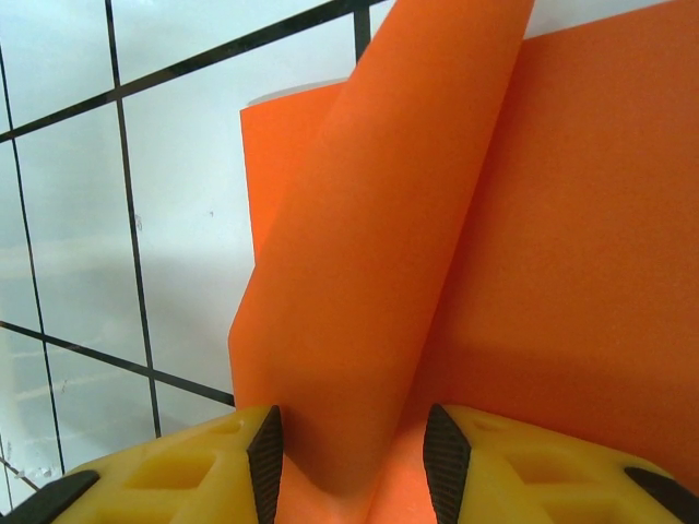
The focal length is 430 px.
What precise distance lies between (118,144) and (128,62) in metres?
0.03

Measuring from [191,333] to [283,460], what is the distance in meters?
0.06

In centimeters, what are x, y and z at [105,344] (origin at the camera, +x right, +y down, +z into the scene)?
(-10.1, 3.2, 17.8)

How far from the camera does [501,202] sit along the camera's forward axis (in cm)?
7.8

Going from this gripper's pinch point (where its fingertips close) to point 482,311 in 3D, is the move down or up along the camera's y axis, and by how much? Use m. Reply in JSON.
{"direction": "up", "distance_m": 0.026}

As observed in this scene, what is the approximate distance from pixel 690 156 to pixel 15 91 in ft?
0.81

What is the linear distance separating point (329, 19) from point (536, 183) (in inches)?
2.28

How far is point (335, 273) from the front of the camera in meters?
0.08

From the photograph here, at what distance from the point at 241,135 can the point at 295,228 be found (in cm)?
4.1

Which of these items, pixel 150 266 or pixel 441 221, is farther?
pixel 150 266

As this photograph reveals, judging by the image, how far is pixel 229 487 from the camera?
6.1 centimetres

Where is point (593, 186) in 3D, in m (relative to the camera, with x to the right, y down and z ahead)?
(0.040, -0.013, 0.070)

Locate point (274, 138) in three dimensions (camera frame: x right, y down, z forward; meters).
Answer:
(-0.018, -0.032, 0.107)

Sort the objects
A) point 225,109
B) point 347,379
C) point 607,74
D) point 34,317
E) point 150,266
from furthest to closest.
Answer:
point 34,317 → point 150,266 → point 225,109 → point 347,379 → point 607,74

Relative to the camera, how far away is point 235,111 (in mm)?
115

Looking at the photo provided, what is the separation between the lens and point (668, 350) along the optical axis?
0.220ft

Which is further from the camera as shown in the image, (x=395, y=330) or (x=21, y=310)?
(x=21, y=310)

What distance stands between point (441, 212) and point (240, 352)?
2.36 inches

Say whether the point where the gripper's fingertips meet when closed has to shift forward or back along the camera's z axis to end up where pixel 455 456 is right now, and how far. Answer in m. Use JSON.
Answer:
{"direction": "back", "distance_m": 0.018}

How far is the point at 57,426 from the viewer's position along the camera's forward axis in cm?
22.3

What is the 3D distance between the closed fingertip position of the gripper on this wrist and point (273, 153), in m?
0.07

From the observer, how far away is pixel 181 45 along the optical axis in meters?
0.12

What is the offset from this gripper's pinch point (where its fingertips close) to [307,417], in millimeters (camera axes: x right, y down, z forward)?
(-11, -1, 1)

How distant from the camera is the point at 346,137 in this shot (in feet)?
0.26

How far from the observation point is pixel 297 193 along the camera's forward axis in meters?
0.09

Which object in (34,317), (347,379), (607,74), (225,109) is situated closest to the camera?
(607,74)
